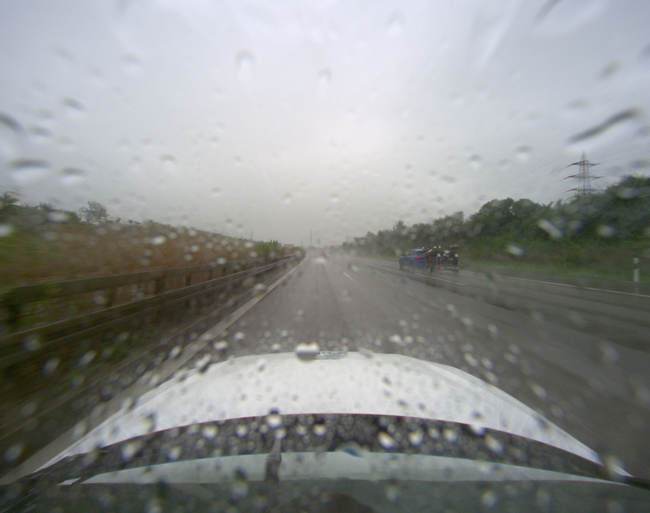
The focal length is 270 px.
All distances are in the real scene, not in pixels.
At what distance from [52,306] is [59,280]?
1.12 feet

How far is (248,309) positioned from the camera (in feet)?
23.5

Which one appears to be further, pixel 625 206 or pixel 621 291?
pixel 625 206

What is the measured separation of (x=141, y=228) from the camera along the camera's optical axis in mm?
6784

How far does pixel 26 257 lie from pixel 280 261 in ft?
58.7

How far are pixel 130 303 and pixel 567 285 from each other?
1364 cm

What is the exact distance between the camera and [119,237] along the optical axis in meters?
5.24

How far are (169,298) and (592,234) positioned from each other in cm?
2627

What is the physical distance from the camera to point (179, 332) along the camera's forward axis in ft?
15.8

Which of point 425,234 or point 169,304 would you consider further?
point 425,234

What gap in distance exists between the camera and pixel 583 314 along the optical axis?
6225 mm

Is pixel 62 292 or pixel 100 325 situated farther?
pixel 100 325

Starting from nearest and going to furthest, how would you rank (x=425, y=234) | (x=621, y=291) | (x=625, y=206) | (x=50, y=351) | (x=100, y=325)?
1. (x=50, y=351)
2. (x=100, y=325)
3. (x=621, y=291)
4. (x=625, y=206)
5. (x=425, y=234)

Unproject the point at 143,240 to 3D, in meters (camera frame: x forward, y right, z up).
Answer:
(5.71, -3.94, 0.36)

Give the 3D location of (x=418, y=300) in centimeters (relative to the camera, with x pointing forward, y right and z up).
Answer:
(826, 279, -128)

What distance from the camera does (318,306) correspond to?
7.49 m

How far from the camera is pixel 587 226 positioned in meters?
20.3

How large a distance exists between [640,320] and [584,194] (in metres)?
21.6

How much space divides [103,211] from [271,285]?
36159mm

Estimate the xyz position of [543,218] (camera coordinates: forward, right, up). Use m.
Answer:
(23.94, 18.80, 3.28)

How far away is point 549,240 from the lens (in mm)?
24128

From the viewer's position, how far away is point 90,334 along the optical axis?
11.0 feet

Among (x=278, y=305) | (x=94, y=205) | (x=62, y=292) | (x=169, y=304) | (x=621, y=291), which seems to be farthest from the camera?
(x=94, y=205)
